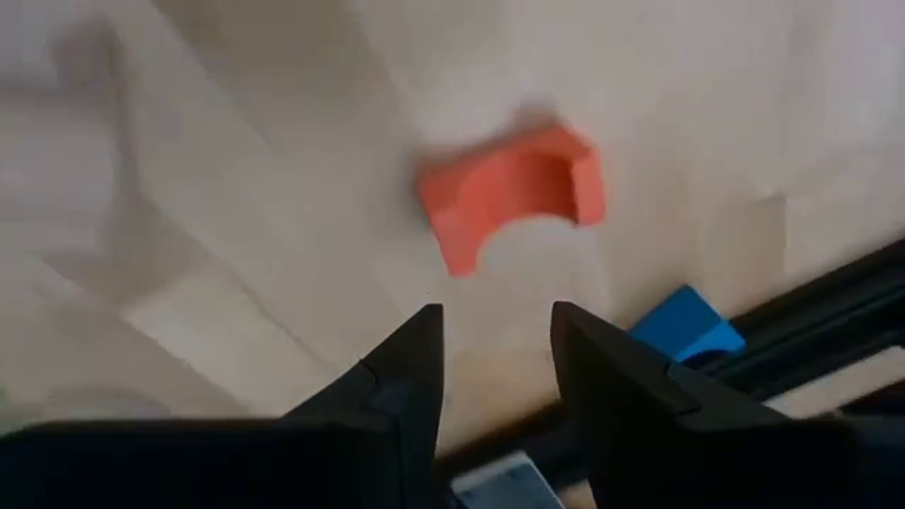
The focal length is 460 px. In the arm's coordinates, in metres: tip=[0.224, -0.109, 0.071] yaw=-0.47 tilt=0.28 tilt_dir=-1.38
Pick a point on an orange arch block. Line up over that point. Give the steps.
Orange arch block: pixel (532, 177)
Where the gripper would land: (449, 204)
Offset right in the picture ≈ 0.034 m
Offset up in the picture ≈ 0.003 m
Picture right, in the arm's axes = (cos(yaw), sin(yaw)) = (cos(-0.47), sin(-0.47)) = (0.892, -0.453)
Picture up, in the arm's axes = (-sin(yaw), cos(yaw)) = (0.453, 0.892)
Move = offset right × picture right + offset up × picture up = 0.034 × (0.892, -0.453) + 0.003 × (0.453, 0.892) = (0.032, -0.013) m
Target = tip + move = (0.224, -0.109) + (0.032, -0.013) = (0.256, -0.122) m
Length of the move = √(0.032² + (-0.013)²) = 0.035 m
Lined up before the move (within 0.02 m)? 0.035 ≥ 0.02, so no
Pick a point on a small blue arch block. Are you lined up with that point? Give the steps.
Small blue arch block: pixel (683, 327)
Where the gripper would land: (449, 204)
Offset right in the picture ≈ 0.129 m
Offset up in the picture ≈ -0.091 m
Picture right, in the arm's axes = (cos(yaw), sin(yaw)) = (cos(-0.47), sin(-0.47)) = (0.892, -0.453)
Picture up, in the arm's axes = (-sin(yaw), cos(yaw)) = (0.453, 0.892)
Move = offset right × picture right + offset up × picture up = 0.129 × (0.892, -0.453) + (-0.091) × (0.453, 0.892) = (0.074, -0.140) m
Target = tip + move = (0.224, -0.109) + (0.074, -0.140) = (0.298, -0.249) m
Length of the move = √(0.074² + (-0.140)²) = 0.158 m
Lined up (within 0.02 m)? 0.158 ≥ 0.02, so no
